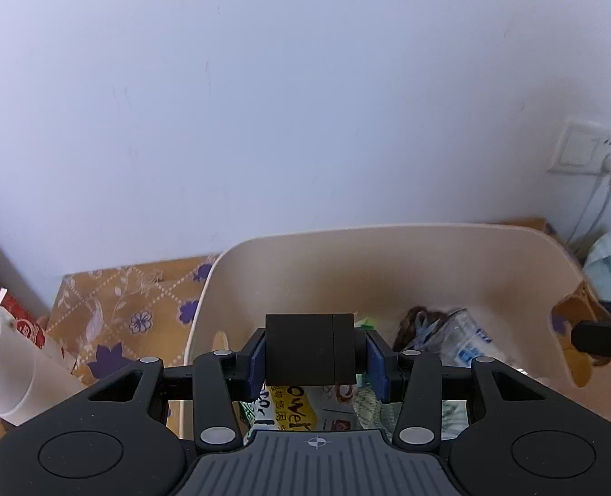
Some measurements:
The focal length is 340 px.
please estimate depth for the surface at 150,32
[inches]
8.8
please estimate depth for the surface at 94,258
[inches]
14.4
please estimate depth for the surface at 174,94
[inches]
10.7
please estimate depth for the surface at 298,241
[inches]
9.6
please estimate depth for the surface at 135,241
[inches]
14.7
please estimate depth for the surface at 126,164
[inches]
11.9
